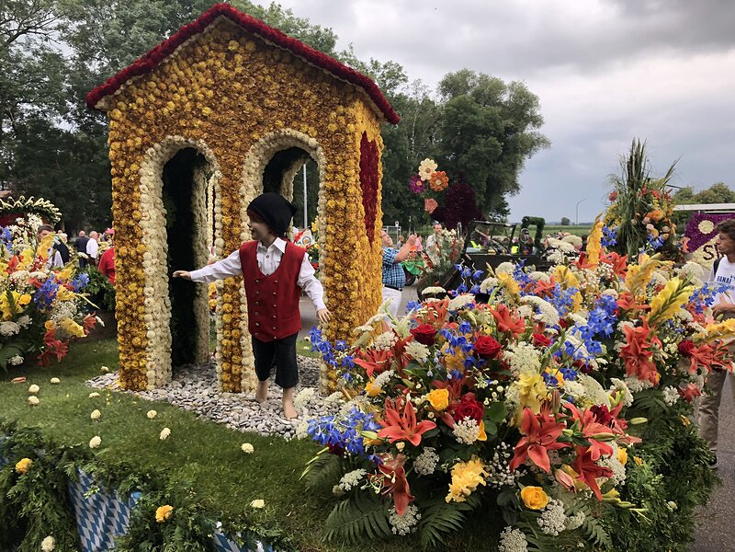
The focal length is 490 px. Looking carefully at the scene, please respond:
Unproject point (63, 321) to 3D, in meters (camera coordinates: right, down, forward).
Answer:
(-3.22, 0.48, 5.24)

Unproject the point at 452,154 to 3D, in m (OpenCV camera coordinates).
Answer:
(5.50, -7.88, 32.00)

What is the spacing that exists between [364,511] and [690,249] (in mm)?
11733

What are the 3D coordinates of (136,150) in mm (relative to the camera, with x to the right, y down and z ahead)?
(-2157, -1170, 4613)

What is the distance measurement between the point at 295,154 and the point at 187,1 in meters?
19.4

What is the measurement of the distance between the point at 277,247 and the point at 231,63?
74.5 inches

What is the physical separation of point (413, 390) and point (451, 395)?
192 millimetres

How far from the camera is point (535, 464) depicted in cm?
179

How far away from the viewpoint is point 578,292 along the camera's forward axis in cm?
280

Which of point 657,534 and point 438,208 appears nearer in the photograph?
point 657,534

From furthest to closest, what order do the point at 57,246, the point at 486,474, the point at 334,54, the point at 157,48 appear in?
the point at 334,54
the point at 57,246
the point at 157,48
the point at 486,474

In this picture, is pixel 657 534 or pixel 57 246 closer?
pixel 657 534

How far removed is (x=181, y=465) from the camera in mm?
3039

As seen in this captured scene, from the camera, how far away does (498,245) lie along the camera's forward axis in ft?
34.8

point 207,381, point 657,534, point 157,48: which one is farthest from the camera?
point 207,381

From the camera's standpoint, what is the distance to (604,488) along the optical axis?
6.51ft

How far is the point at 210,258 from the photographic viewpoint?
201 inches

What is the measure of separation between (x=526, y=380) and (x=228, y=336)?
3477 mm

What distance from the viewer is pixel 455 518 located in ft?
6.20

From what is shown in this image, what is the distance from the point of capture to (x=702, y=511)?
135 inches

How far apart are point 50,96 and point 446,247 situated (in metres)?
17.4

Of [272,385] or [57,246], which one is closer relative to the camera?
[272,385]

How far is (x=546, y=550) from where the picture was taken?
6.12ft
